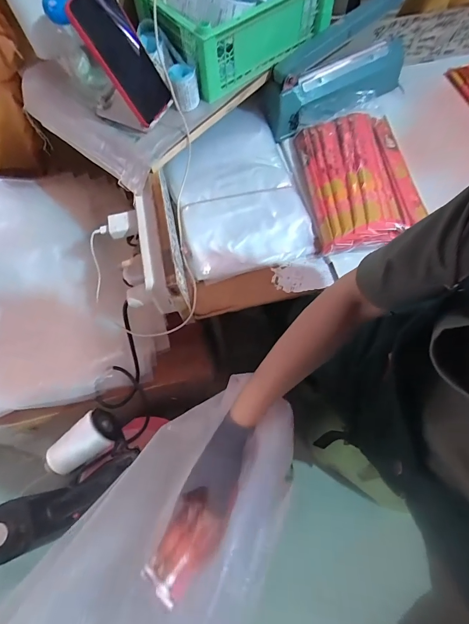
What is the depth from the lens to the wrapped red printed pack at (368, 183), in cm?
58.2
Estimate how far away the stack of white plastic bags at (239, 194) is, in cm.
59.7
